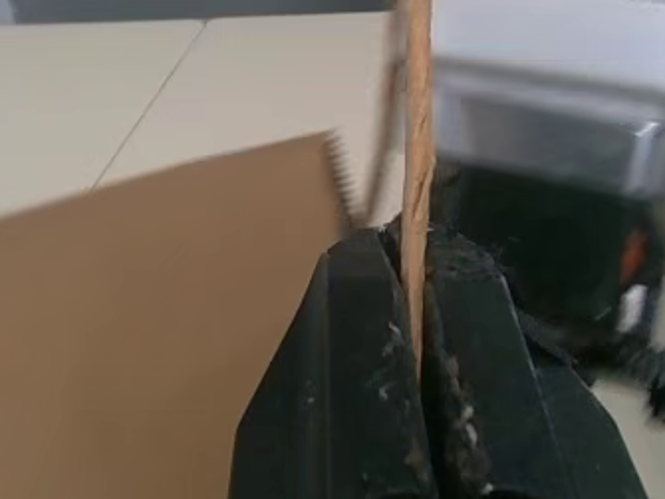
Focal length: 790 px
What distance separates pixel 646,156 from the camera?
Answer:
5.1 inches
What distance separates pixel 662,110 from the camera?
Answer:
5.1 inches
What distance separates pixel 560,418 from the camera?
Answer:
2.6 inches
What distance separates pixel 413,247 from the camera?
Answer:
3.0 inches
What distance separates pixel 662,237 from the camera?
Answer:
5.9 inches
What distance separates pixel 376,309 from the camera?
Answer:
2.7 inches
